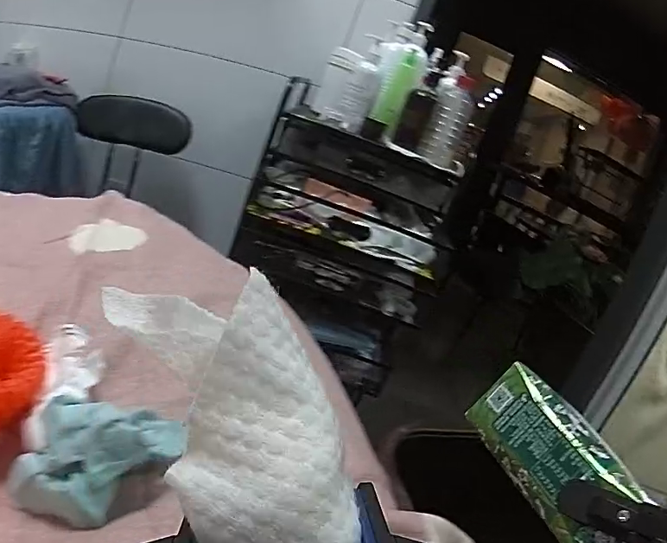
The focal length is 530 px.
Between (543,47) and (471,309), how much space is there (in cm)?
230.7

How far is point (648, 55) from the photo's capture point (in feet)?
11.789

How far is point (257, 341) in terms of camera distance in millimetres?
98

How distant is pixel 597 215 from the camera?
4.016m

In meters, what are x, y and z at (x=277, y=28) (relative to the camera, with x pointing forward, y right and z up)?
(1.284, -0.130, 0.639)

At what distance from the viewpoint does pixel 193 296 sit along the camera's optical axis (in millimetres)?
361

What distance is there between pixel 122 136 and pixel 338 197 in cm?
69.7

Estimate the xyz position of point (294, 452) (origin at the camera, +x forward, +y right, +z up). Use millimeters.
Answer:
(95, -7, -34)

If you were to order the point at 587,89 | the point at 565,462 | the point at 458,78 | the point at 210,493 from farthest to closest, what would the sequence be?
the point at 587,89 → the point at 458,78 → the point at 565,462 → the point at 210,493

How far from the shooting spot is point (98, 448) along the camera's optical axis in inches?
7.97

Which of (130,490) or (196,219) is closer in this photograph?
(130,490)

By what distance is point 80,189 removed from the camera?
51.54 inches

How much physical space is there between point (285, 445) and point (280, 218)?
727mm

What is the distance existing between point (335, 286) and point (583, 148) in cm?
407.4

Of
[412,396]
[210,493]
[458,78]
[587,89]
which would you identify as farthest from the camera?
[587,89]

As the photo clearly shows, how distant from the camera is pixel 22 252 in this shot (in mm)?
345

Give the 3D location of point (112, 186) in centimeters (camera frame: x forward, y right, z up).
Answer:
(134.5, -58.7, 24.8)

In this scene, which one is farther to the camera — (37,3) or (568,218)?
(568,218)

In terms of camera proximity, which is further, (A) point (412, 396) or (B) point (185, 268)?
(A) point (412, 396)

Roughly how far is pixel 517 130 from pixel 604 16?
1.278 m

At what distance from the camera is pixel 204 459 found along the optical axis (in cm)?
9.3

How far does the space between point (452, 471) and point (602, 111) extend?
4.489m

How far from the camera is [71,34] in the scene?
1273 millimetres
